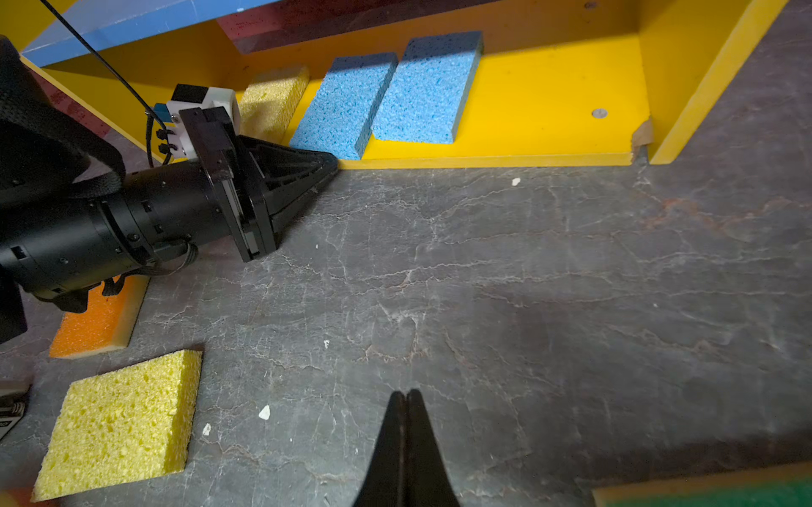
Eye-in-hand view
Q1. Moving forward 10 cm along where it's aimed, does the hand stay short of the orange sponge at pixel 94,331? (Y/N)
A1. Y.

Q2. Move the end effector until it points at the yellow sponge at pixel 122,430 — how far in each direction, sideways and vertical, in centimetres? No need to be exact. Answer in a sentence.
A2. Before approaching the yellow sponge at pixel 122,430, the arm must first move 20 cm left and 12 cm down.

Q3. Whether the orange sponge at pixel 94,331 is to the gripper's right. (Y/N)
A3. N.

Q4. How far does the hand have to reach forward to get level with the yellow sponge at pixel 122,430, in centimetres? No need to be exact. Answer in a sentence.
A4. Measured along the approach axis, the fingertips are short of the yellow sponge at pixel 122,430 by 7 cm.

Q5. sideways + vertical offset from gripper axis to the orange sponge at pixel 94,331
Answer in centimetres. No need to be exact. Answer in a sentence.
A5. The sideways and vertical offset from the gripper's axis to the orange sponge at pixel 94,331 is 27 cm left and 9 cm down.

